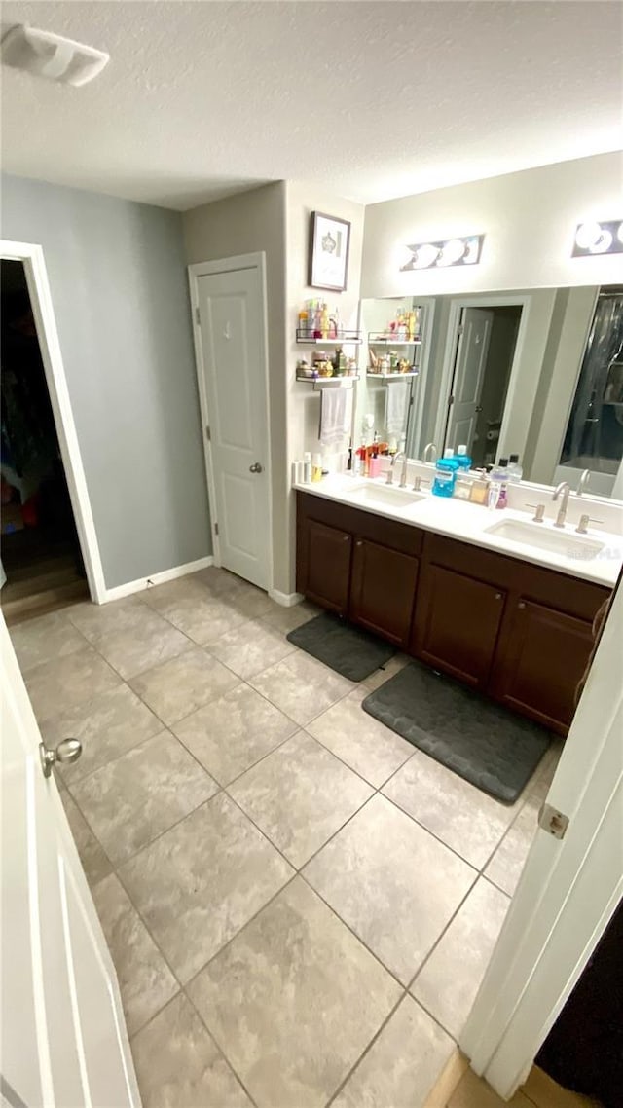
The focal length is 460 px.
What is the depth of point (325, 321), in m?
2.51
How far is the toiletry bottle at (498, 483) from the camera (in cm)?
239.1
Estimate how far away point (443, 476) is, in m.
2.58
